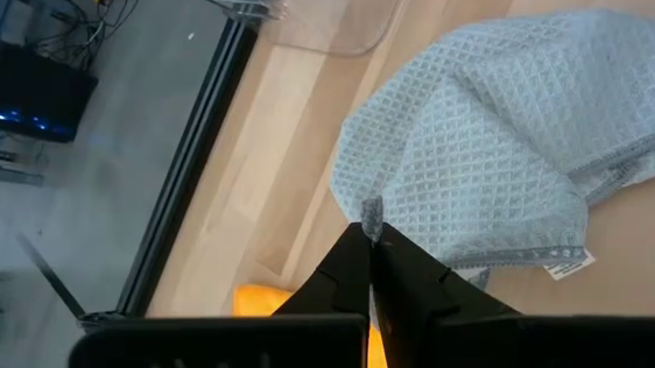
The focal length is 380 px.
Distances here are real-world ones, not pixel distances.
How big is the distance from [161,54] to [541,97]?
232.0cm

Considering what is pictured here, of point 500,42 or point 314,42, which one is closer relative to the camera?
point 500,42

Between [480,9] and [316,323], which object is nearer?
[316,323]

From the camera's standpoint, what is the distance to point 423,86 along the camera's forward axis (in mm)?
233

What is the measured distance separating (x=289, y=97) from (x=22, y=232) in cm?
318.4

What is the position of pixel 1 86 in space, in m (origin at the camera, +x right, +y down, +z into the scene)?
(-1.941, -0.580, 2.244)

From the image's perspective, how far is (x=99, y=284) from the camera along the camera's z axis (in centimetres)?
206.3

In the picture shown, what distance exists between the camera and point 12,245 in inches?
107.17

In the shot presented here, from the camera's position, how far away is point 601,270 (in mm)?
208

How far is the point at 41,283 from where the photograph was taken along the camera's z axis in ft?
7.905

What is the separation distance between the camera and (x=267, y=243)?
0.341 metres

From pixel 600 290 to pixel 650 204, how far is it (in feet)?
0.179

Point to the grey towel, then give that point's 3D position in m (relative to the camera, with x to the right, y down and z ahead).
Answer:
(505, 141), at (0.095, -0.023, 0.198)

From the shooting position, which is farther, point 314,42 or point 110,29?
point 110,29

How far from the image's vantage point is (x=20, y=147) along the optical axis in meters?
2.810

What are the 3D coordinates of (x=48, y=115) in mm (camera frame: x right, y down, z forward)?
(-1815, -444, 2448)

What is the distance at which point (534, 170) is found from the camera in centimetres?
19.1

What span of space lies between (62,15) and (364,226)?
132.62 inches
